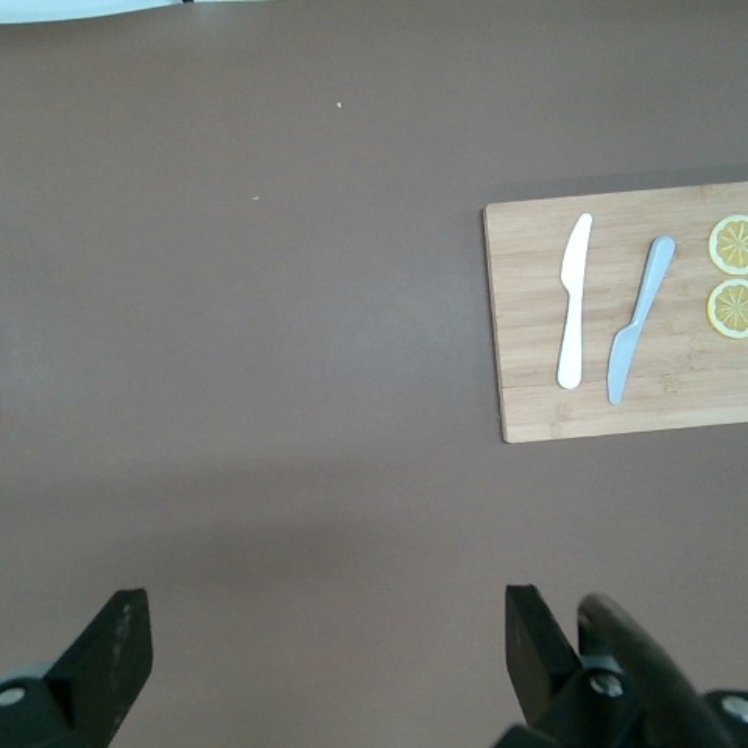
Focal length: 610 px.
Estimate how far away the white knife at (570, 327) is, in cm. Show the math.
Physical span ≈ 16.3 cm
Opposite edges: (567, 387), (577, 222)
Apparent span = √((577 - 567)² + (387 - 222)²) = 165 px
Distance from the camera = focal length × physical span / apparent span = 610 × 16.3 / 165 = 60.3 cm
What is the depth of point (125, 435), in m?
0.612
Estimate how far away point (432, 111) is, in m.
0.611
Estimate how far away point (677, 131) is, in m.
0.609
